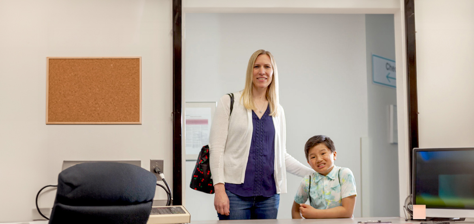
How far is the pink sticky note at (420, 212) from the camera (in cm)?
218.8
